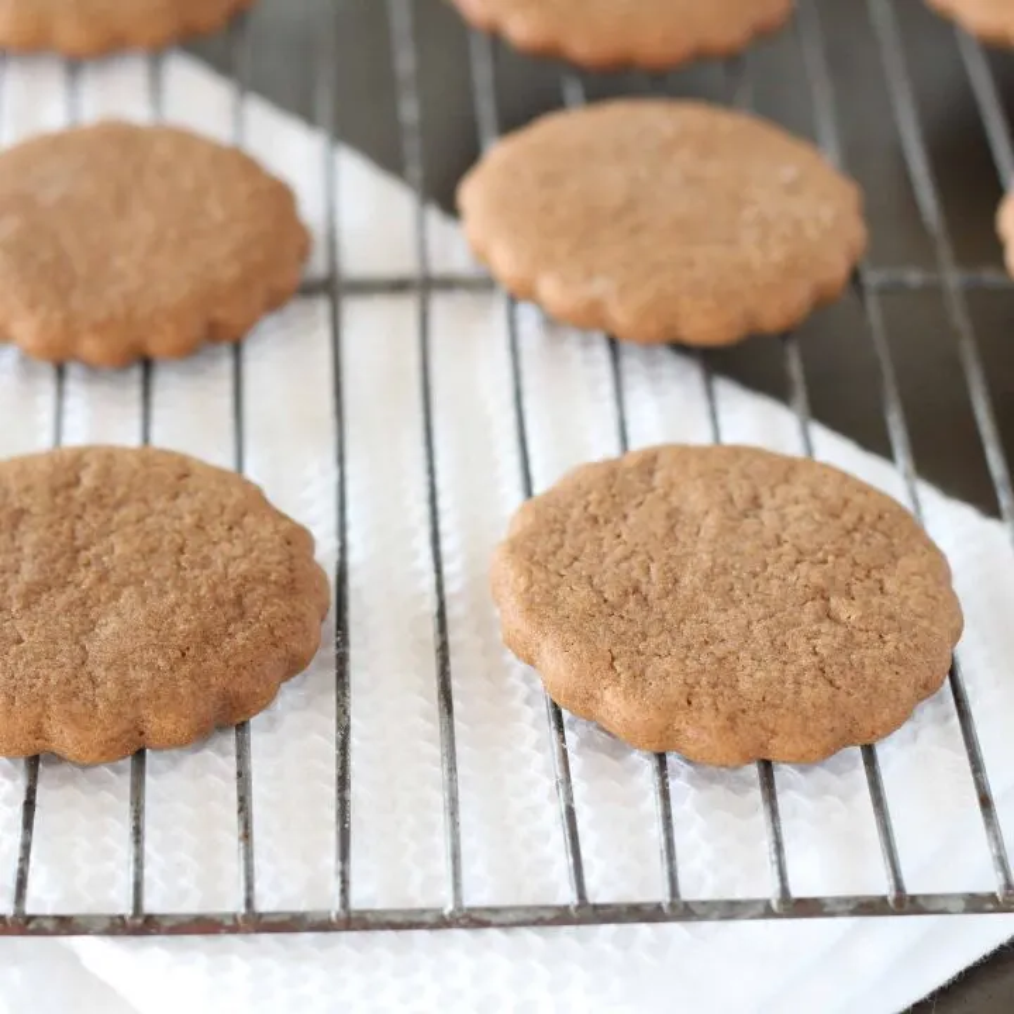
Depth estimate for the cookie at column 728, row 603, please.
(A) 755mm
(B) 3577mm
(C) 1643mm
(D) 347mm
D
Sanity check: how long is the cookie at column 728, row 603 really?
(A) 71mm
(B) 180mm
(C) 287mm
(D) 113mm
A
